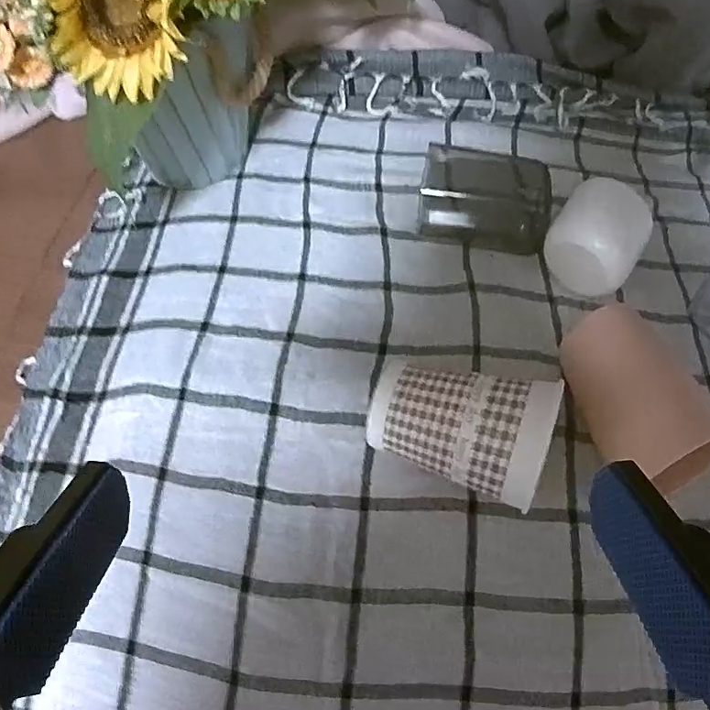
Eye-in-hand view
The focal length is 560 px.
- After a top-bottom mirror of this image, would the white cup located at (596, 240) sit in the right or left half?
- Right
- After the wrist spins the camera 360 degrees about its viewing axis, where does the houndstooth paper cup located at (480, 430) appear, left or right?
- Right
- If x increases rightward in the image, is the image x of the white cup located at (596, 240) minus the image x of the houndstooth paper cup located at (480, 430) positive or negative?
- Positive
